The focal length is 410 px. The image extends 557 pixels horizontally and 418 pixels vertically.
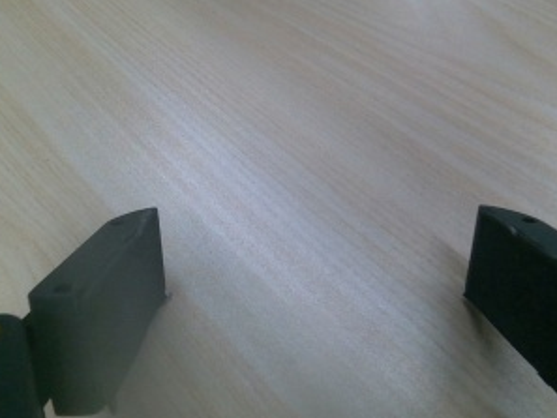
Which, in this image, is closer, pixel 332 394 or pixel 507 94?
pixel 332 394

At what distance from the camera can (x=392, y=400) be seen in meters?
0.090

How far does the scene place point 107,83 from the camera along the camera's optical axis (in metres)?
0.137

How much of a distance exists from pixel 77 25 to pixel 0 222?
83 mm

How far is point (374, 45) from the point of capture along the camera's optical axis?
0.476ft

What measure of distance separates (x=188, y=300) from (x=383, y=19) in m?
0.123

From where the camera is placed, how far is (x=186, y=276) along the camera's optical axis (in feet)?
0.343

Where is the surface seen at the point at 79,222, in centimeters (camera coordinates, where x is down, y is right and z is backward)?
(0.4, -5.5, -11.2)

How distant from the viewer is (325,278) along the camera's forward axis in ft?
0.342

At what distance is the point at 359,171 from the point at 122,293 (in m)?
0.075

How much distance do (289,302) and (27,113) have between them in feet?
0.344

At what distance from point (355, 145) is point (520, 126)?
0.053m

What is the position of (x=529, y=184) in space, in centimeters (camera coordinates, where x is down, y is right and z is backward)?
(-0.7, 7.3, -11.7)

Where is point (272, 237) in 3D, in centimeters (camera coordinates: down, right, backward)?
(0.8, -0.1, -11.0)

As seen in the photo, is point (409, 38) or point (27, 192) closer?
point (27, 192)

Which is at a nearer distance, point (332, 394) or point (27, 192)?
point (332, 394)

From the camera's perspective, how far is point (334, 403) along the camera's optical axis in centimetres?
9.0

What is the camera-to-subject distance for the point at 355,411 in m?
0.089

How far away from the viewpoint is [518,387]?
9.1 cm

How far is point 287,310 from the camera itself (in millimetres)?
100

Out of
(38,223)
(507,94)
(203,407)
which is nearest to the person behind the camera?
(203,407)

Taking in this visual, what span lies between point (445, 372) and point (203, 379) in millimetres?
55

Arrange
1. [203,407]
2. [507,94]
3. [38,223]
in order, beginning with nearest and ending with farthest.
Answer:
[203,407] < [38,223] < [507,94]
